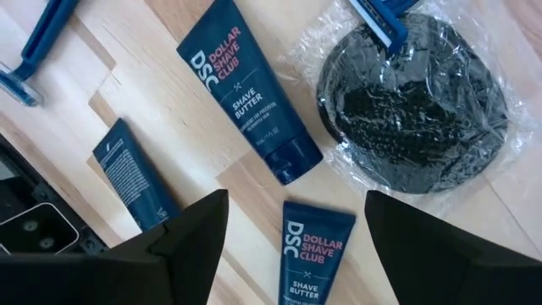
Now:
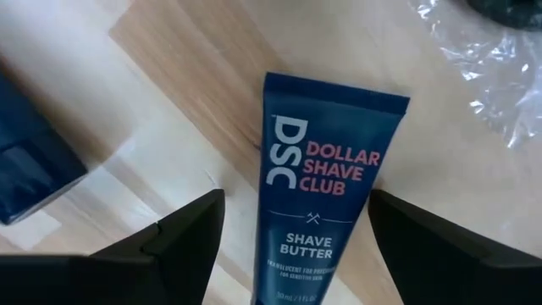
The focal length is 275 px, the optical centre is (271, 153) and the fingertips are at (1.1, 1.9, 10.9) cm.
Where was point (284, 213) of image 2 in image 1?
[292, 270]
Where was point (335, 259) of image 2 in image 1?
[322, 299]
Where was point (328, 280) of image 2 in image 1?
out of view
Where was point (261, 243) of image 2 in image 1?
[281, 286]
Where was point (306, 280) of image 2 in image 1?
out of view
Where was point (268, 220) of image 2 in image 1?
[284, 273]
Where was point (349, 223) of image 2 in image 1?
[328, 279]
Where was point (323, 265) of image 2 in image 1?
[314, 302]
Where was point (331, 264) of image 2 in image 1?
[319, 302]
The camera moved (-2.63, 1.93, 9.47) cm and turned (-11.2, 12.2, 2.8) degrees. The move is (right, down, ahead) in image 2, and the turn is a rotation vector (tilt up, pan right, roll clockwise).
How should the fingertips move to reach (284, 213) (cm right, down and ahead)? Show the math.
Match in image 1: (292, 270)
Lens distortion: small
Corrected for the turn = (292, 270) rotated by (11.2, -12.2, -2.8) degrees = (238, 211)
Shift in x = 238 - 284 = -46 px
Pixels from centre = 238 - 271 = -33 px
Depth = (focal length · move right - pixels from centre · move ahead) / shift = (275 · (-2.63) - (-33) · 9.47) / (-46) = (-723.25 - (-312.51)) / (-46) = -410.74 / (-46) = 8.9 cm
Right of the camera = (x - centre x) · depth / focal length = (284 - 271) · 8.9 / 275 = 0.4 cm
Down from the camera = (y - centre y) · depth / focal length = (213 - 153) · 8.9 / 275 = 1.9 cm
From the fingertips = (right, down, depth) - fingertips = (0.4, 1.9, 8.9) - (1.1, 1.9, 10.9) = (-0.7, 0.0, -2.0) cm
Between the fingers? yes
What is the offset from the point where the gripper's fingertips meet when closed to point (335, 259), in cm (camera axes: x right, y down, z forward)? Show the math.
Match in image 1: (322, 299)
Lens distortion: small
Corrected for the turn = (322, 299) rotated by (11.2, -12.2, -2.8) degrees = (266, 233)
Shift in x = 266 - 335 = -69 px
Pixels from centre = 266 - 271 = -5 px
Depth = (focal length · move right - pixels from centre · move ahead) / shift = (275 · (-2.63) - (-5) · 9.47) / (-69) = (-723.25 - (-47.35)) / (-69) = -675.9 / (-69) = 9.8 cm
Right of the camera = (x - centre x) · depth / focal length = (335 - 271) · 9.8 / 275 = 2.3 cm
Down from the camera = (y - centre y) · depth / focal length = (259 - 153) · 9.8 / 275 = 3.8 cm
From the fingertips = (right, down, depth) - fingertips = (2.3, 3.8, 9.8) - (1.1, 1.9, 10.9) = (1.2, 1.9, -1.1) cm
Between the fingers? maybe
